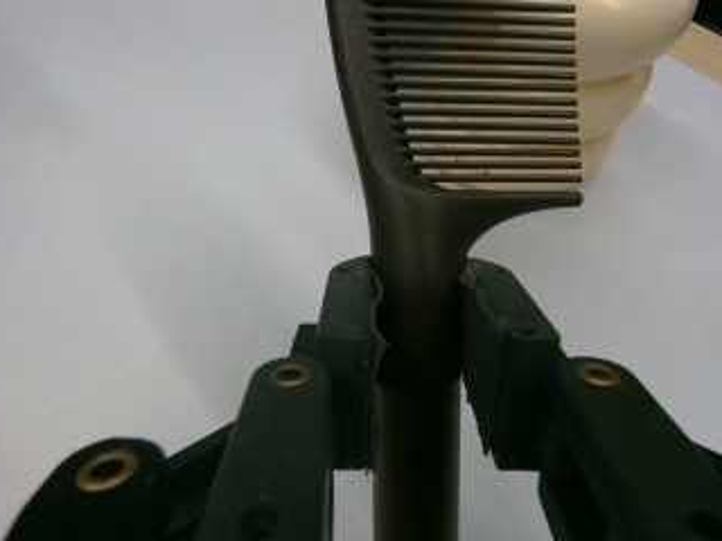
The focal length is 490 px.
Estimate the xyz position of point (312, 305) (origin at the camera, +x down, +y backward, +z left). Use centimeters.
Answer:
(1.4, -20.3, 2.0)

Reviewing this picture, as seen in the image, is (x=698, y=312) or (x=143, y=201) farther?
(x=143, y=201)

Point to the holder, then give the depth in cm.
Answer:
(630, 68), 17.6 cm

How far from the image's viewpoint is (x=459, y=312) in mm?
92

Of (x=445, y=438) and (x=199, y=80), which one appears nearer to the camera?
(x=445, y=438)

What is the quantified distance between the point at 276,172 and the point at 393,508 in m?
0.181

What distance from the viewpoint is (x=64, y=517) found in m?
0.052

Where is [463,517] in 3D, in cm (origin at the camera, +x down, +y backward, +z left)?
(8.2, -16.1, -3.4)

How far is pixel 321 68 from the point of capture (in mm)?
288

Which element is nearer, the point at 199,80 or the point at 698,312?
the point at 698,312

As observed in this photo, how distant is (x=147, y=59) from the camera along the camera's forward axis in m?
0.287

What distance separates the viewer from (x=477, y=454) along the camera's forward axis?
0.566 feet

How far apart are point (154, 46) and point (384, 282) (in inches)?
10.81

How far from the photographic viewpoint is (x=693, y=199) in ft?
0.791

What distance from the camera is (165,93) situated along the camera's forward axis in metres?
0.272

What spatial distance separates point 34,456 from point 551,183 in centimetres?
18.4

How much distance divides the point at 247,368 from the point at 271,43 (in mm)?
209

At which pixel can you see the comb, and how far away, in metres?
(463, 111), 0.090 metres

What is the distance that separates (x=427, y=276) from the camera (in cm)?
9.0
